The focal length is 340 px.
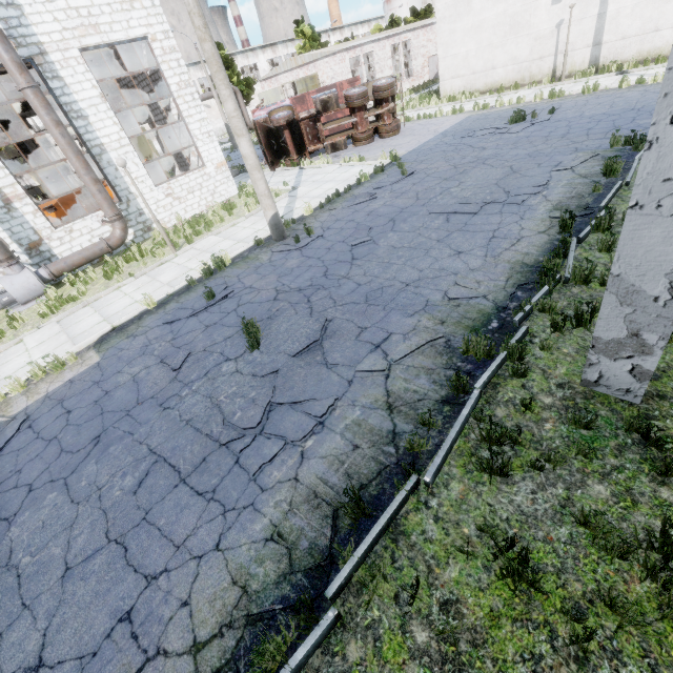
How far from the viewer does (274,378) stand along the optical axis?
599 centimetres

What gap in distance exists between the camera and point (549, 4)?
18.6m

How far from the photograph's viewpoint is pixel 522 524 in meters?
3.35

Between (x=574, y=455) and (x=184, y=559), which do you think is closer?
(x=574, y=455)

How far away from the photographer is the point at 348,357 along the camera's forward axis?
19.4ft

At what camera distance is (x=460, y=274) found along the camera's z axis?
6828 mm

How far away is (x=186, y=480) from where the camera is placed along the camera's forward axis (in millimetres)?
4789

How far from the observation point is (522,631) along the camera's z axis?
278cm

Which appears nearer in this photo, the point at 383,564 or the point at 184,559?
the point at 383,564

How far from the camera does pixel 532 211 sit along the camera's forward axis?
8.30 m

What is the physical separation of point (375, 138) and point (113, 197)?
15173mm

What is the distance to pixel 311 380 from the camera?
568 cm

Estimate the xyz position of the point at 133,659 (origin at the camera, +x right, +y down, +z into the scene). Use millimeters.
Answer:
(-2001, 3179, 3309)

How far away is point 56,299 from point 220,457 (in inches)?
422

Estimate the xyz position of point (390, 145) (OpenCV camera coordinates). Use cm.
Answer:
(292, -1030, 1816)

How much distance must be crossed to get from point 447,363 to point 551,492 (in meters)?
2.17

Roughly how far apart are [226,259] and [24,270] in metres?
8.21

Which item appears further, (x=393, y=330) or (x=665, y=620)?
(x=393, y=330)

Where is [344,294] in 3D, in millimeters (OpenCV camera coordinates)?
(177, -933, 7559)

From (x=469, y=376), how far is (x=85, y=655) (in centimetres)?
544

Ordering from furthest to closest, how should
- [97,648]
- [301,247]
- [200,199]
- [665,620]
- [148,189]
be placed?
1. [200,199]
2. [148,189]
3. [301,247]
4. [97,648]
5. [665,620]

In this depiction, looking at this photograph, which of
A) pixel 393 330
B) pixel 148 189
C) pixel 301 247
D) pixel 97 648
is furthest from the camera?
pixel 148 189

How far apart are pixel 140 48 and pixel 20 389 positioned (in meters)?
17.5
